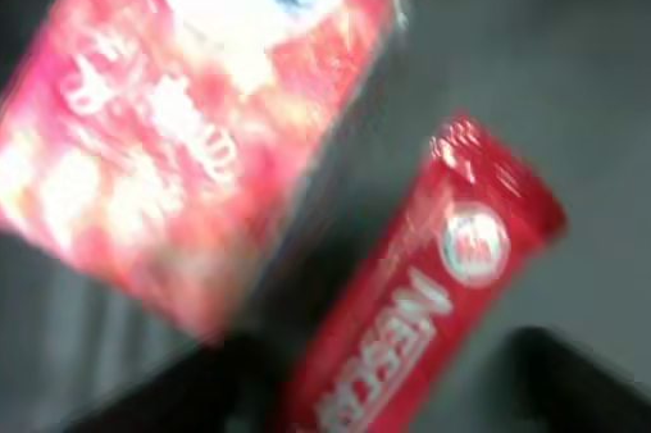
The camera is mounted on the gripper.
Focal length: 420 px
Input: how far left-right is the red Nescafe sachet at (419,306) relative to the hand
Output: 0.006 m right.
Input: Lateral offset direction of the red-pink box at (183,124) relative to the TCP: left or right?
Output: Left.
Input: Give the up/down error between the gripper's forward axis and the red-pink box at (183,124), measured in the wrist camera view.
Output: 0.053 m up.
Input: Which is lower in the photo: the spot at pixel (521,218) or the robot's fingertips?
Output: The robot's fingertips.
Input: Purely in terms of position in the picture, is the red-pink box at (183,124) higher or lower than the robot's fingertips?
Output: Higher.
